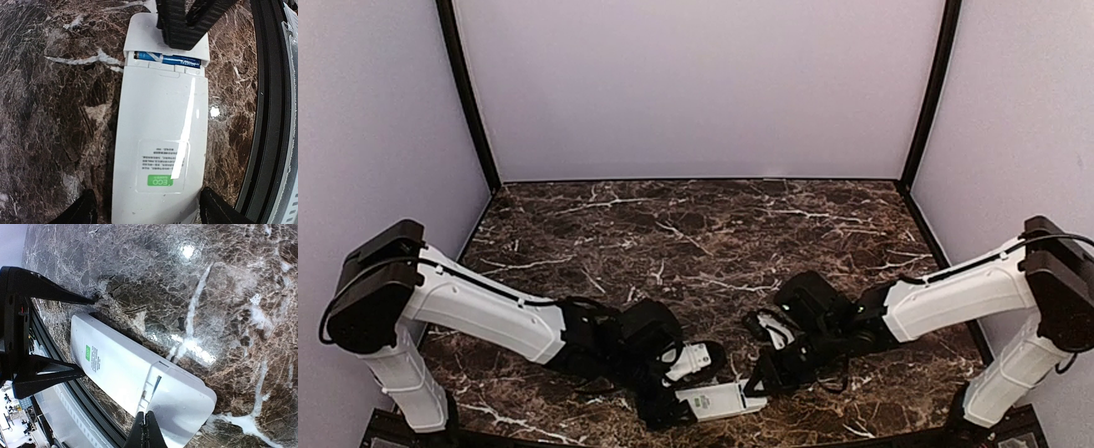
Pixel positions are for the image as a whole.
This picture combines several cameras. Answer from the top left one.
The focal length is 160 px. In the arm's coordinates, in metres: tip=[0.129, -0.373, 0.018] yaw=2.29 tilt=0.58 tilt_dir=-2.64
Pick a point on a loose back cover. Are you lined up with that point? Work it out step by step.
Loose back cover: at (139, 35)
Where the gripper would land: (148, 197)
Error right in the picture ≈ -0.005 m
Error up in the picture ≈ 0.103 m
Picture right, in the arm's axes = (cos(yaw), sin(yaw)) = (cos(2.29), sin(2.29)) = (-0.659, 0.752)
Picture up, in the arm's axes = (-sin(yaw), cos(yaw)) = (-0.752, -0.659)
Move = error right · picture right + error up · picture up = -0.005 · (-0.659, 0.752) + 0.103 · (-0.752, -0.659) = (-0.074, -0.072) m
Goal = tip + move = (0.129, -0.373) + (-0.074, -0.072) = (0.055, -0.445) m
Length of the move = √((-0.074)² + (-0.072)²) = 0.103 m
Lined up (within 0.02 m)? 0.103 ≥ 0.02, so no
